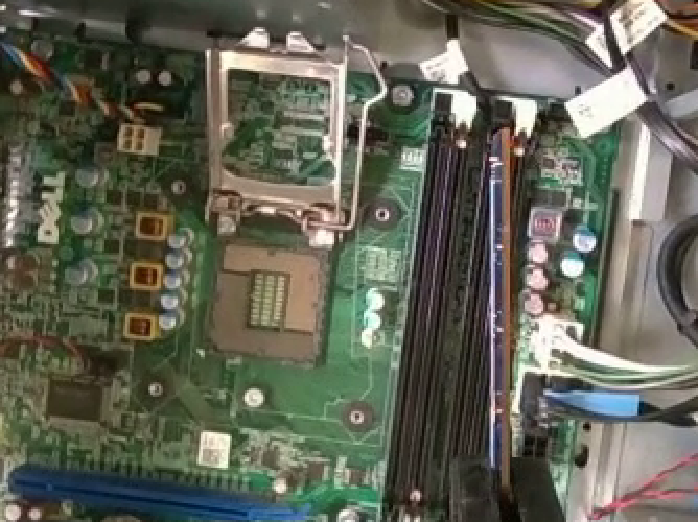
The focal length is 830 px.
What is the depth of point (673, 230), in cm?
30.8
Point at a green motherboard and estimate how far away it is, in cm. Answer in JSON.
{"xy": [278, 347], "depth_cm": 30.2}
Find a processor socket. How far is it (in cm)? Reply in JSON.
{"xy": [272, 293], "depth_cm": 30.3}
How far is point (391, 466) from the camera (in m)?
0.300
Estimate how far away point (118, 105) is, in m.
0.299
